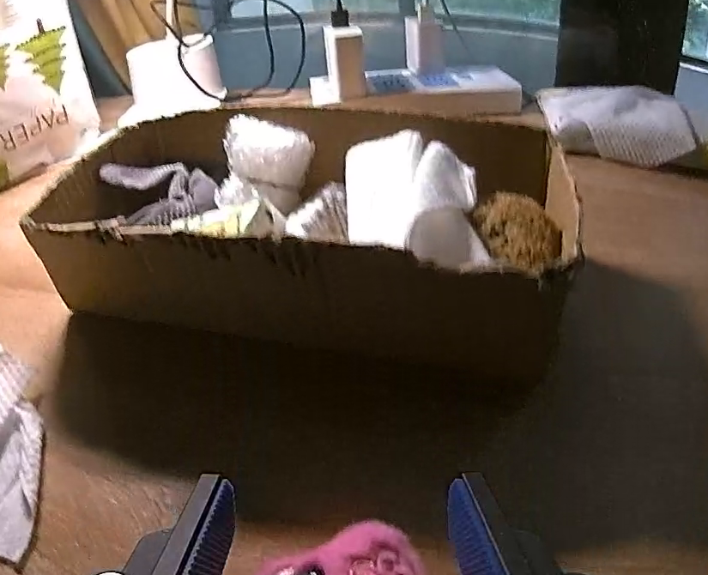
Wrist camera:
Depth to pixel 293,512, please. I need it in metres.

Roughly 0.180 m from the viewpoint.

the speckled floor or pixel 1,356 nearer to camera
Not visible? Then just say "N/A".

N/A

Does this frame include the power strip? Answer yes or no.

Yes

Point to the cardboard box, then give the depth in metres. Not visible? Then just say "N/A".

315,292, 0.207 m

